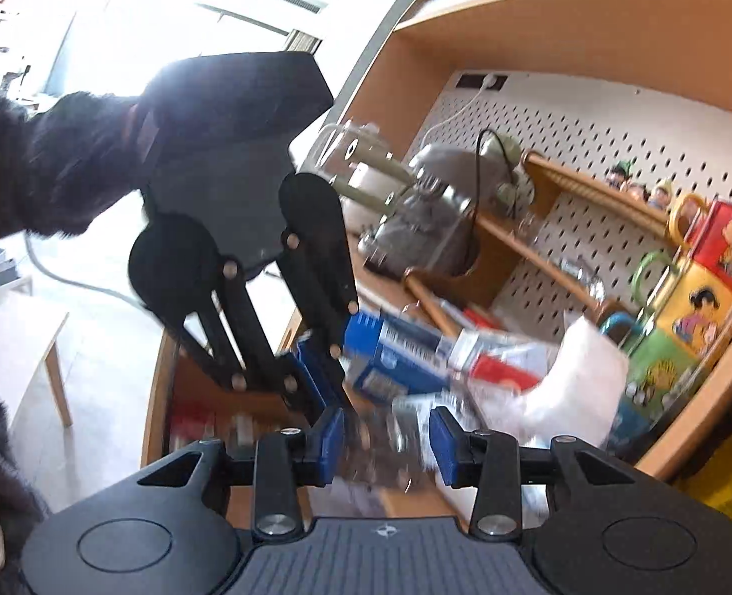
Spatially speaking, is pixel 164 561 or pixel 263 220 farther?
pixel 263 220

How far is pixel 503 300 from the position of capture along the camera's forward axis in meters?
0.651

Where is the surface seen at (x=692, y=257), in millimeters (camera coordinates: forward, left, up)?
(255, -313, 47)

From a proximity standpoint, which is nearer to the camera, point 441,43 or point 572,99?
point 572,99

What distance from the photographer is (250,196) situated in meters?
0.174

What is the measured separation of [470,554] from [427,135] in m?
1.152

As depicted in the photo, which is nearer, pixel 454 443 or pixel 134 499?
pixel 134 499

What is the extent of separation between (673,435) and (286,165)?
0.296m

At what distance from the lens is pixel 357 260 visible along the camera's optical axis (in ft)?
2.065

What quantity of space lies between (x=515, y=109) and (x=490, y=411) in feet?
2.471

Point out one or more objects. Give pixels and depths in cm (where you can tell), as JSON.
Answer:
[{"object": "pegboard shelf", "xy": [567, 200], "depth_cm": 57.2}, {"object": "clear bag", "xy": [389, 436]}, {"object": "drawer", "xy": [180, 376], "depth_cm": 43.2}]

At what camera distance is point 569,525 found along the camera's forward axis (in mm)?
45

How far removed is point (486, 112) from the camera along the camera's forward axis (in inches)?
32.73

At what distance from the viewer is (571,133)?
0.586 metres

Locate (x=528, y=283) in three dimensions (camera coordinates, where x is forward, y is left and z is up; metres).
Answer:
(0.612, -0.285, 0.028)

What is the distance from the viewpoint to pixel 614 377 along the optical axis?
0.257 m

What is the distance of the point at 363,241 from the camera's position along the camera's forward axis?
2.196ft

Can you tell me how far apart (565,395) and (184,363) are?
1.389 feet
